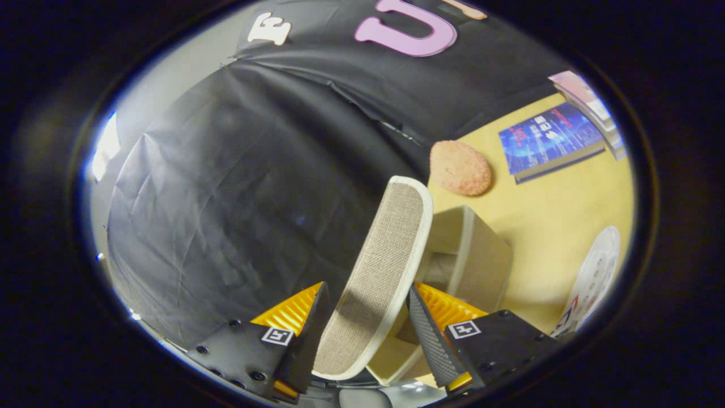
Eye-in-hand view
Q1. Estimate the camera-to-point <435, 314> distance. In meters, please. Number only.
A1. 0.086

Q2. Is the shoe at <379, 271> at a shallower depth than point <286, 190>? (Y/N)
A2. Y

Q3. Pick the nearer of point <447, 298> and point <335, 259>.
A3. point <447, 298>

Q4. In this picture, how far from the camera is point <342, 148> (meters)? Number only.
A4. 0.678

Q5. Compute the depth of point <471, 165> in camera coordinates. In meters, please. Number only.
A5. 0.331

